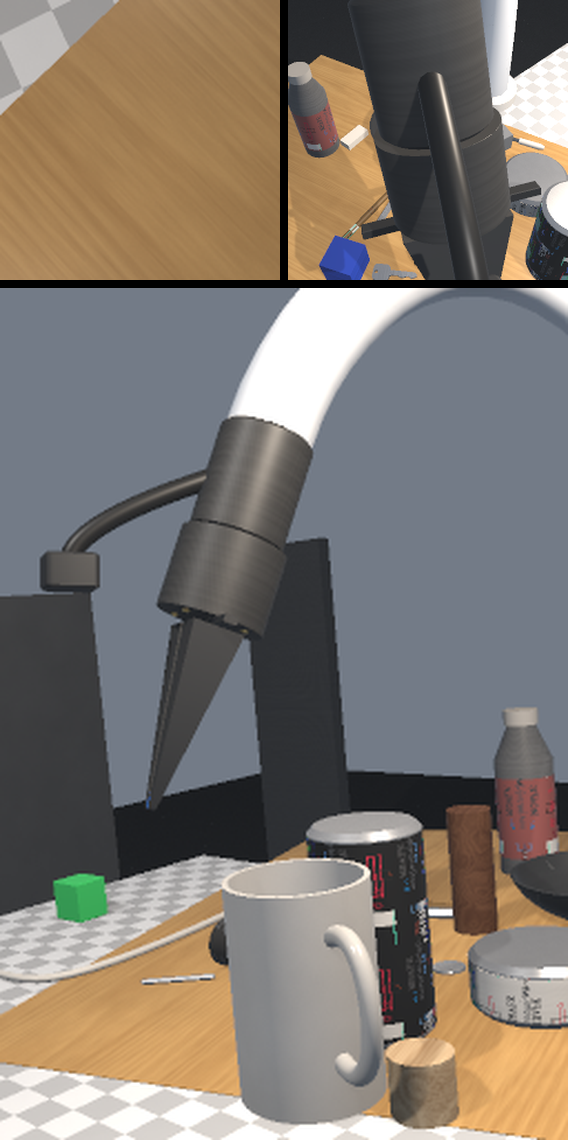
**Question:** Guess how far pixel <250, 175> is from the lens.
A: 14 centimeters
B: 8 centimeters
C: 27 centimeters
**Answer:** C

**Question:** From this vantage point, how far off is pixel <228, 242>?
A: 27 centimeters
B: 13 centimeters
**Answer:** A

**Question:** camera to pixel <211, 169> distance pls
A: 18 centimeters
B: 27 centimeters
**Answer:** B

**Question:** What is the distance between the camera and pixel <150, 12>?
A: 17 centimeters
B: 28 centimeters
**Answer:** B

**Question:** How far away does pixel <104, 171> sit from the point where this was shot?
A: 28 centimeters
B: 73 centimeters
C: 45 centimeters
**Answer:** A

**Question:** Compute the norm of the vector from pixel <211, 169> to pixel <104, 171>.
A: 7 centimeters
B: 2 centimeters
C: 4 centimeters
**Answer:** C

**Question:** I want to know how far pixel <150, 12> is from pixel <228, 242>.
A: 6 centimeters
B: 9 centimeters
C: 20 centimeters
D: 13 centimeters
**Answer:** B

